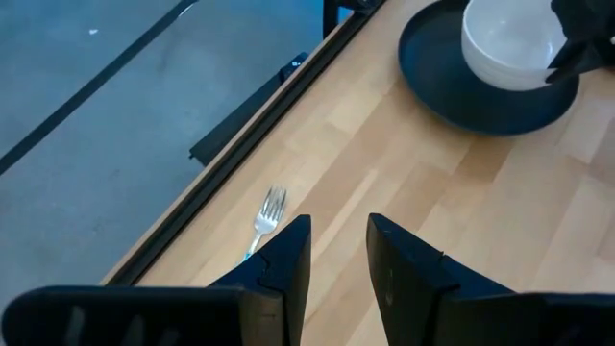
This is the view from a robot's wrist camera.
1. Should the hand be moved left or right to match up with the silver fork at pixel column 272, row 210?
left
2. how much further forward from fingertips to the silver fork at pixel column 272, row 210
26.5 centimeters
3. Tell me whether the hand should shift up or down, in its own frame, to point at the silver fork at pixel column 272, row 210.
down
